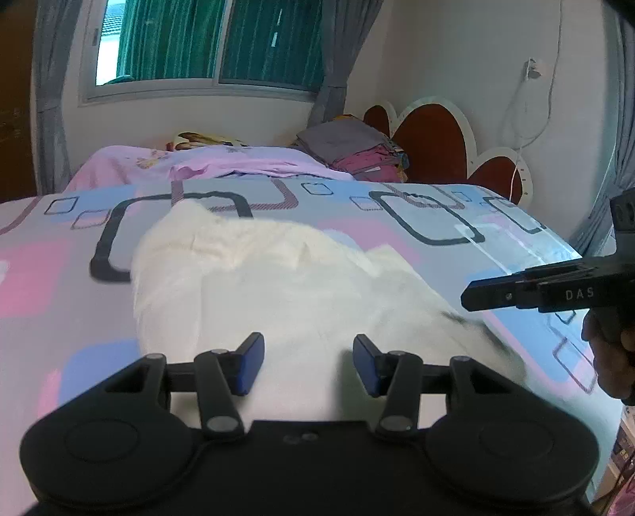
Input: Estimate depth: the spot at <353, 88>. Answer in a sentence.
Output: The distance between the lens and the spot at <353, 88> is 188.7 centimetres.
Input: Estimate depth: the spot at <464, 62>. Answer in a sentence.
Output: The distance between the lens and the spot at <464, 62> is 125.9 centimetres.
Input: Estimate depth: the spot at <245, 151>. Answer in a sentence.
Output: The distance between the lens and the spot at <245, 151> is 87.0 centimetres.
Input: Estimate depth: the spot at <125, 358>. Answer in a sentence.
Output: The distance between the lens and the spot at <125, 358> is 22.8 centimetres.
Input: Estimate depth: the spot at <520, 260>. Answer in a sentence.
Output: The distance between the lens and the spot at <520, 260> is 59.5 centimetres.
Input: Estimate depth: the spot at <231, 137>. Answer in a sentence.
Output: The distance between the lens and the spot at <231, 137> is 171.8 centimetres.
